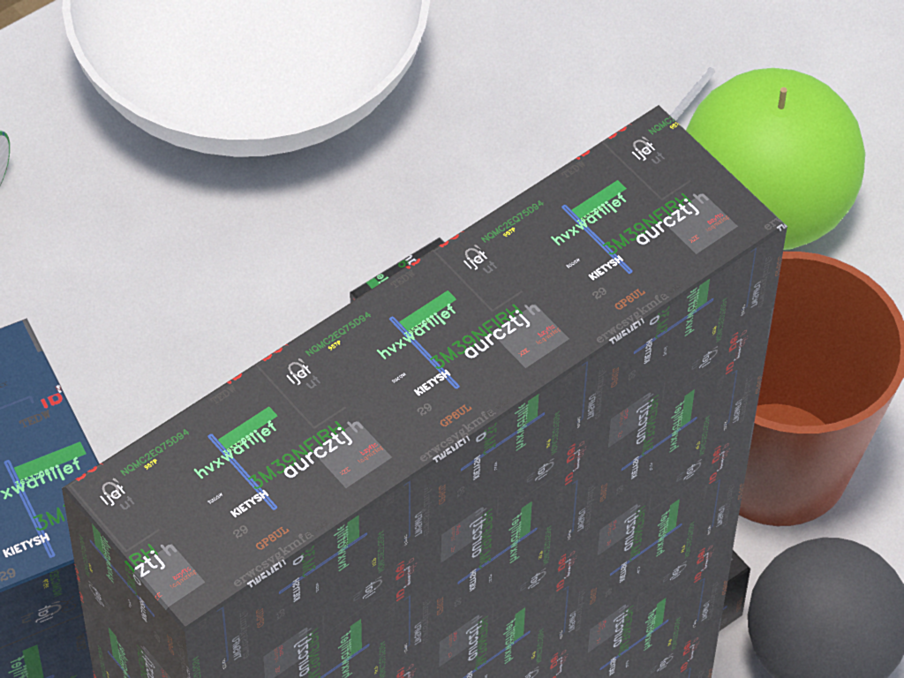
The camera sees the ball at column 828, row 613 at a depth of 107.7 centimeters.
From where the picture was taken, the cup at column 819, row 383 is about 116.8 centimeters away.
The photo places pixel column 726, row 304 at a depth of 86.5 centimeters.
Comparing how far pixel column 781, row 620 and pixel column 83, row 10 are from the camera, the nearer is pixel column 781, row 620.
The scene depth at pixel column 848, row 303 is 113.3 centimeters.
